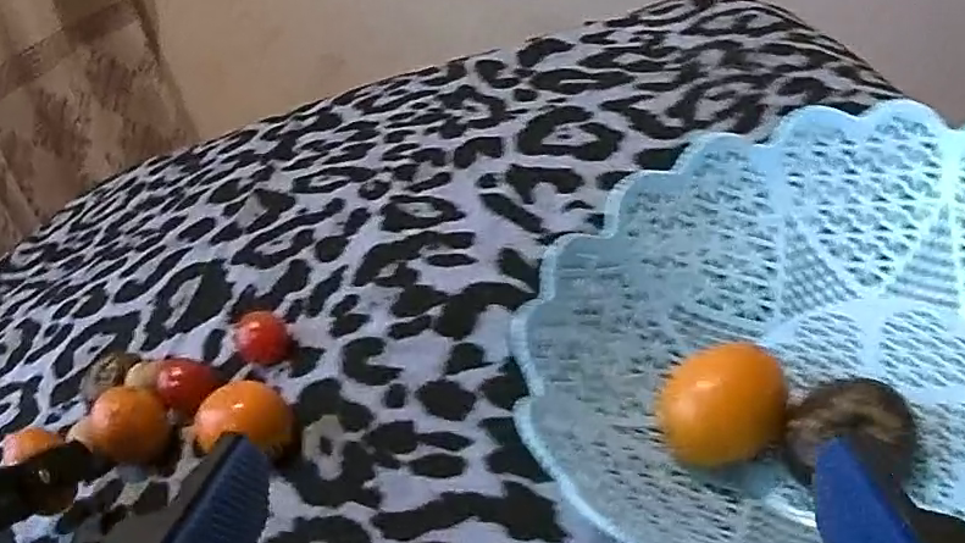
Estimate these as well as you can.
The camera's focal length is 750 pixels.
[request] Is the orange fruit seen at (721, 405) narrow enough to fit in the gripper, which opens to 0.023 metres?
[reply] no
[request] Picture the camera frozen in place: which way must the dark wrinkled fruit seen at (836, 410) move to reach the horizontal centre of the image?
[reply] left
